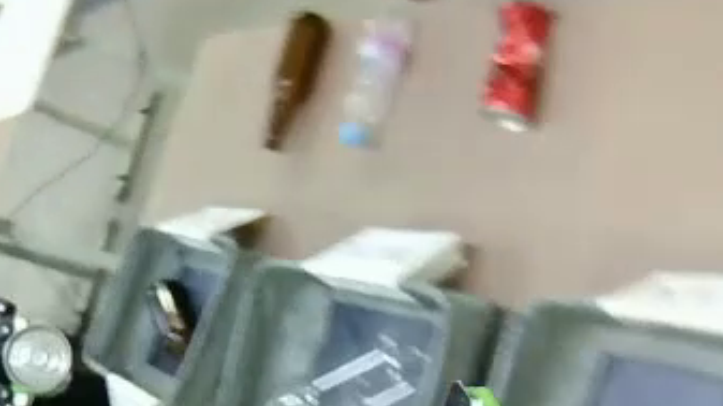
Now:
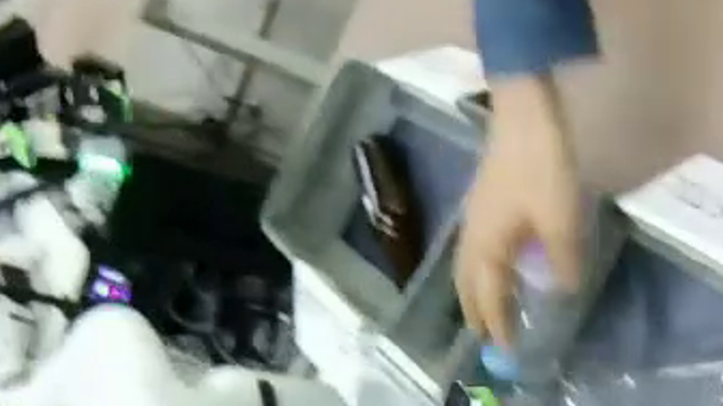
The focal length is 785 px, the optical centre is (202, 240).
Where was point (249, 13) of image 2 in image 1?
[94, 235]
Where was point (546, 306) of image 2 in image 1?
[282, 359]
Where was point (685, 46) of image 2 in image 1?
[363, 162]
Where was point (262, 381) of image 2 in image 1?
out of view
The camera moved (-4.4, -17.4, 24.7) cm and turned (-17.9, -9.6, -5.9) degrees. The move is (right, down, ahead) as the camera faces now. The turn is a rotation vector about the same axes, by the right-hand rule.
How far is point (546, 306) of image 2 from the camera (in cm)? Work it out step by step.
Match in image 1: (282, 359)
Lens distortion: too large to triangulate
Estimated depth ~ 59.3 cm
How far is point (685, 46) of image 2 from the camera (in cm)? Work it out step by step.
Match in image 1: (363, 162)
Lens distortion: too large to triangulate
Estimated depth ~ 55.8 cm
